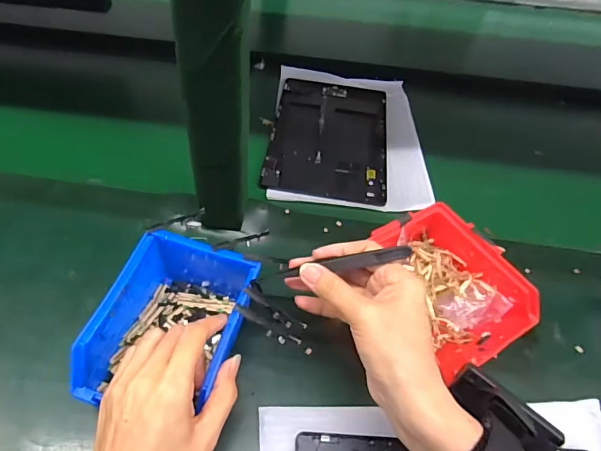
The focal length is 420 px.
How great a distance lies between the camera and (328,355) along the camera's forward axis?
38.8cm

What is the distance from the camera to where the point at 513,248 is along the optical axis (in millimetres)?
478

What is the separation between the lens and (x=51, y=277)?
16.18 inches

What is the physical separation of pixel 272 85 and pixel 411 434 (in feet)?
1.719

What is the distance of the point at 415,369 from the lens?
0.874ft

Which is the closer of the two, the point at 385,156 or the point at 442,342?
the point at 442,342

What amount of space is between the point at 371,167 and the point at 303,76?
208 mm

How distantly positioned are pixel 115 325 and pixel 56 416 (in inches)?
3.58

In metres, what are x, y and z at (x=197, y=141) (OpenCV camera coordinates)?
(-0.089, -0.072, 0.357)

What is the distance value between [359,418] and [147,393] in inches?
7.42

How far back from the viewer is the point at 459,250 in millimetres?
421

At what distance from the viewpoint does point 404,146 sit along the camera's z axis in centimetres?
57.4

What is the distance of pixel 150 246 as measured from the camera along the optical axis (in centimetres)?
35.5

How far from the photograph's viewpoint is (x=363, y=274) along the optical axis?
0.328 m

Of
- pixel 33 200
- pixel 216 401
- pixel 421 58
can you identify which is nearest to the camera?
pixel 216 401

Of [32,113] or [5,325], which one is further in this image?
[32,113]

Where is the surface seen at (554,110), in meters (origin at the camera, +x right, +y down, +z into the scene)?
(0.437, -0.200, 0.770)

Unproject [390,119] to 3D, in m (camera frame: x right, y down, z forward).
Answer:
(0.127, -0.150, 0.610)

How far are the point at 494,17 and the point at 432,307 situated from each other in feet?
2.838

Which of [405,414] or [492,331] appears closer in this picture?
[405,414]

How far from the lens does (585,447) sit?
1.184 feet

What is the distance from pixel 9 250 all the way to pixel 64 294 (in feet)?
0.285

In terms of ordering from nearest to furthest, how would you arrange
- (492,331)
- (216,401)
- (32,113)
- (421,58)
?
(216,401) → (492,331) → (32,113) → (421,58)
